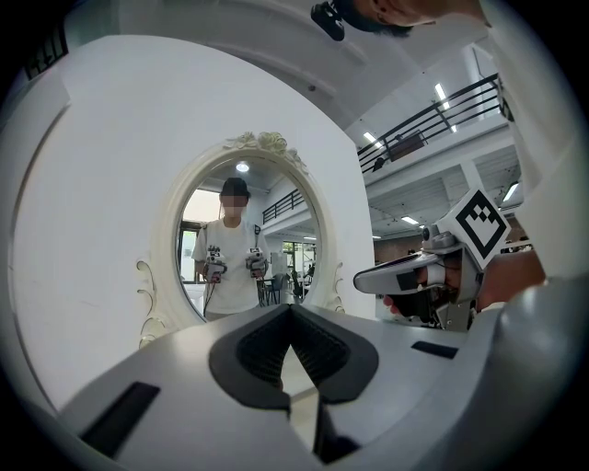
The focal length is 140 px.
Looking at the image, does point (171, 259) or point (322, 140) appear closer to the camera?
point (171, 259)

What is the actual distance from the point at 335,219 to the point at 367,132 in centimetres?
491.9

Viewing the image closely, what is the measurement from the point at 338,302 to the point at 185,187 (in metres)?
0.609

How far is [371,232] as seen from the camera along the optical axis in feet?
2.555

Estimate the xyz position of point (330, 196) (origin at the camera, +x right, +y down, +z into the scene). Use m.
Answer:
(0.173, -0.172, 0.593)

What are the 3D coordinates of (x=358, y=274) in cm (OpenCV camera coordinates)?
(8.5, 5.1, 16.5)

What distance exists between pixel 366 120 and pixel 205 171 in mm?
4940

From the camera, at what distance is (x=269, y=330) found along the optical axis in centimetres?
7.7

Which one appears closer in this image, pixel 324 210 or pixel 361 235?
pixel 324 210

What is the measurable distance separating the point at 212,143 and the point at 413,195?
3958 millimetres

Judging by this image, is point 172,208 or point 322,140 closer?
point 172,208

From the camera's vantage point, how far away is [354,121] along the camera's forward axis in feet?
10.238

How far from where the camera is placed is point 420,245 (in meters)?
3.993

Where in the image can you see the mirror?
[244,240]

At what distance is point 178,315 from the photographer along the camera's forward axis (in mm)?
233

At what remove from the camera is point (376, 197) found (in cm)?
264.5

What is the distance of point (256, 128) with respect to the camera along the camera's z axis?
43.7cm

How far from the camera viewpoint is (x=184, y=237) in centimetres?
28.1
